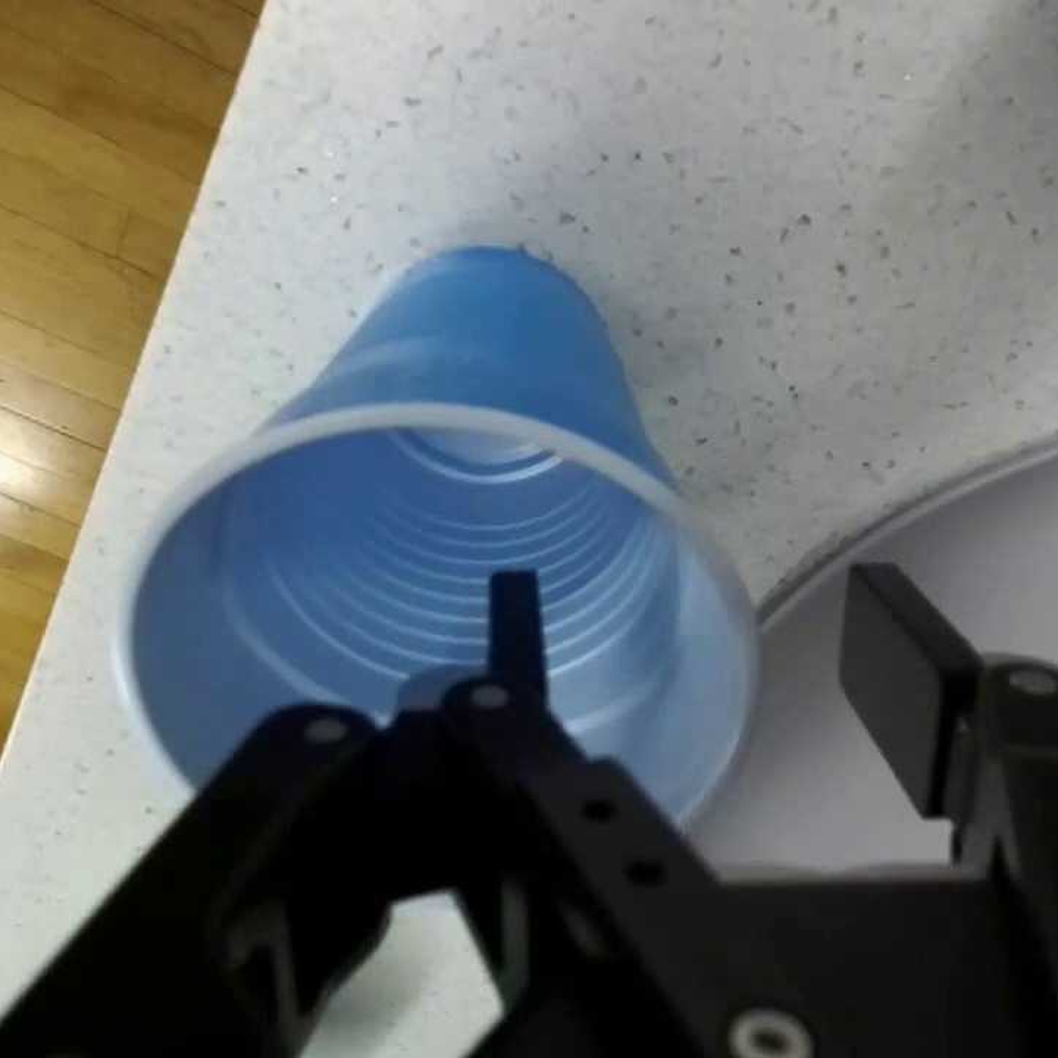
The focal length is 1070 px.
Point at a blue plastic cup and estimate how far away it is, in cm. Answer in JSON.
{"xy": [456, 465], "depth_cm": 26.3}
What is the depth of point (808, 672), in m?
0.29
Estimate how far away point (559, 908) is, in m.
0.09
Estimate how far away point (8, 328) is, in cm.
118.9
